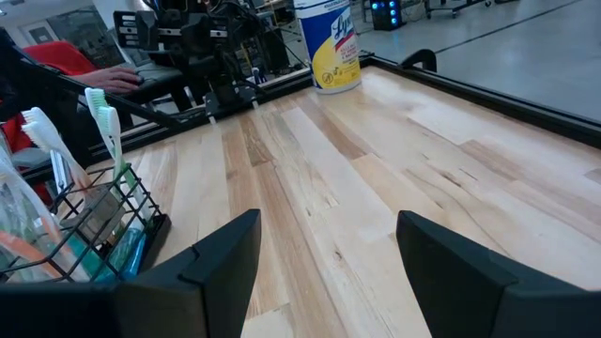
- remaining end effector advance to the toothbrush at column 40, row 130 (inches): 6.8
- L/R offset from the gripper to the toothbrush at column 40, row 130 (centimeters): left by 24.8
